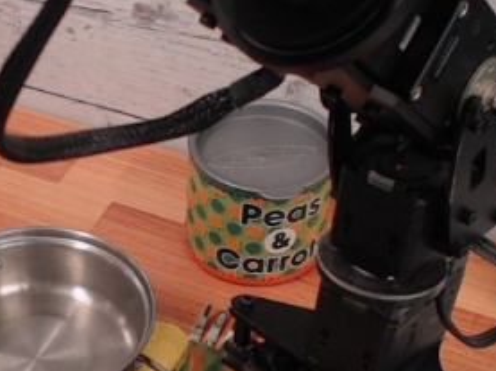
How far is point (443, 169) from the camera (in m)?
0.320
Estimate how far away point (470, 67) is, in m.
0.280
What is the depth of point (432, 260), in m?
0.336
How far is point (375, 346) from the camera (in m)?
0.347
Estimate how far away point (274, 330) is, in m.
0.385
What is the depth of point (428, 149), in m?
0.298
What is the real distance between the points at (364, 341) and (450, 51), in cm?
10.9
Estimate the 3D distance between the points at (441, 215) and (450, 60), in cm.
6.3
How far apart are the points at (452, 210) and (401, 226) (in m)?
0.016
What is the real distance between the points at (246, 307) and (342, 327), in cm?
5.0
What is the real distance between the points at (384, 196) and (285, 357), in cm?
8.9
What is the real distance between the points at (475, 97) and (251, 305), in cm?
12.9
